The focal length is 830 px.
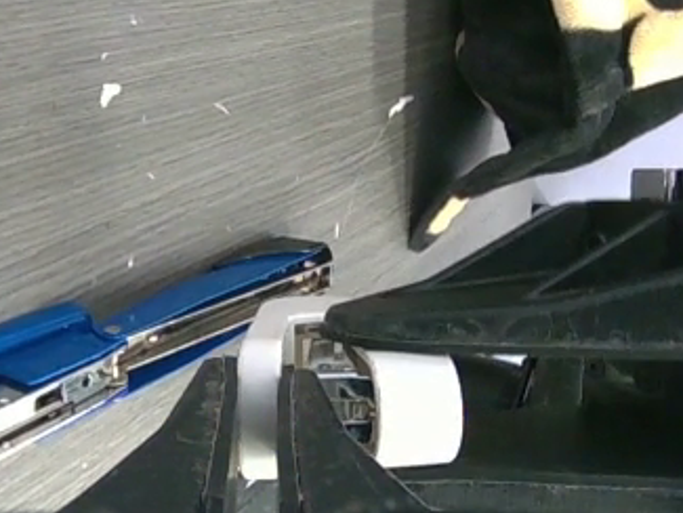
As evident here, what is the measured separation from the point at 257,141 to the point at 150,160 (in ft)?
0.229

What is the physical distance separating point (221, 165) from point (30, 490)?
0.149 meters

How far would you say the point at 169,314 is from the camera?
0.290m

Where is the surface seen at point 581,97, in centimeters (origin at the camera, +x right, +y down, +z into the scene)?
(11.8, -7.9, 42.6)

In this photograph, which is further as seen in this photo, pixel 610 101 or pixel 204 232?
pixel 610 101

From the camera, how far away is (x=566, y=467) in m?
0.158

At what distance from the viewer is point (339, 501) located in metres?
0.084

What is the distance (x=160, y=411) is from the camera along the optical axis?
1.100ft

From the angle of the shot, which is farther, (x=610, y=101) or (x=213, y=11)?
(x=610, y=101)

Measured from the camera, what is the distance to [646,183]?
0.663 feet

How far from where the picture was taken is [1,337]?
24.6 centimetres

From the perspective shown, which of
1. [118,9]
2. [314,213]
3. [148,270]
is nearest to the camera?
[118,9]

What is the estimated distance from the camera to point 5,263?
0.251 meters

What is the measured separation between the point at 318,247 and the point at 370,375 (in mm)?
229

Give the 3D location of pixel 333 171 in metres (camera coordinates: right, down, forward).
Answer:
(-0.005, -0.043, 0.426)

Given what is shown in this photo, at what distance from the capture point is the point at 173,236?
32.3 centimetres

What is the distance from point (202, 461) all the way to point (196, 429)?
12 mm

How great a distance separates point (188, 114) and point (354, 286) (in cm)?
18.3

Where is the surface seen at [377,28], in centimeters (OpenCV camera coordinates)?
(1.8, -11.9, 44.0)

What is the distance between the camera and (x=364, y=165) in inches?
17.95

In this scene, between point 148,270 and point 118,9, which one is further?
point 148,270

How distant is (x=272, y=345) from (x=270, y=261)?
20.6 centimetres

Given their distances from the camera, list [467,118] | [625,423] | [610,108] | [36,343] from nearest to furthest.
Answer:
[625,423] < [36,343] < [610,108] < [467,118]
